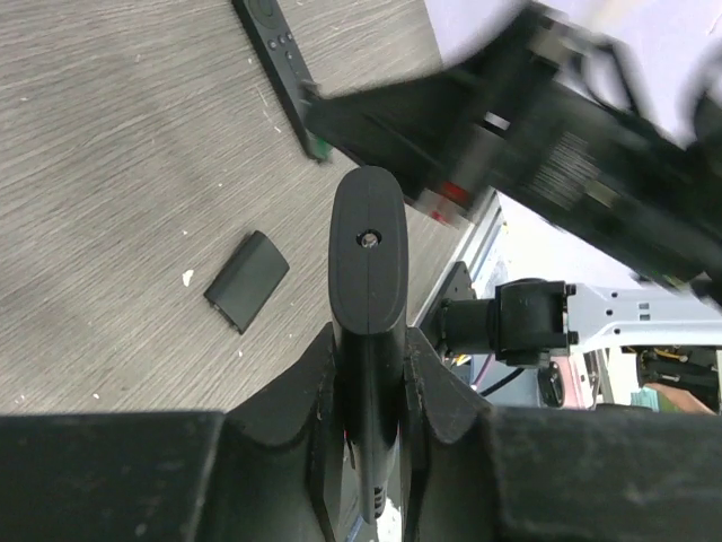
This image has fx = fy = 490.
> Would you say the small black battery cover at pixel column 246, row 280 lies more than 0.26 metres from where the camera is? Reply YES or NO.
YES
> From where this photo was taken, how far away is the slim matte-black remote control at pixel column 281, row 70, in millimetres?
Approximately 371 millimetres
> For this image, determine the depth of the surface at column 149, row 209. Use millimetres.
Approximately 283 millimetres
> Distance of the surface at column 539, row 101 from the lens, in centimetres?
Approximately 20.0 centimetres
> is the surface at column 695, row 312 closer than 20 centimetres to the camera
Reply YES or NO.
NO
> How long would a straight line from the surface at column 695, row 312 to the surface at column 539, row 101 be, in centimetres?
Approximately 32.8 centimetres
